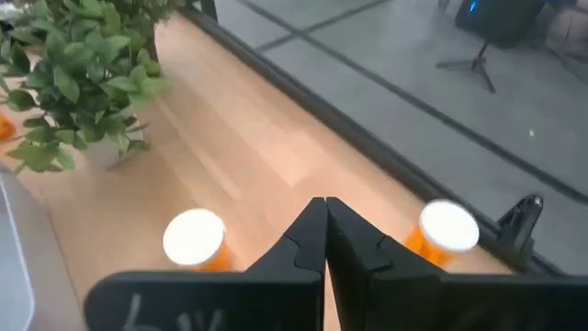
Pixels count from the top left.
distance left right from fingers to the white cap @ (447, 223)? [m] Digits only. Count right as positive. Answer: 0.115
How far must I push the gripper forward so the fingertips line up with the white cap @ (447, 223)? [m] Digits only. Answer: 0.115
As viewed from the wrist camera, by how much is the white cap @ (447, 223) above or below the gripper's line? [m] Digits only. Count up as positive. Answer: -0.073
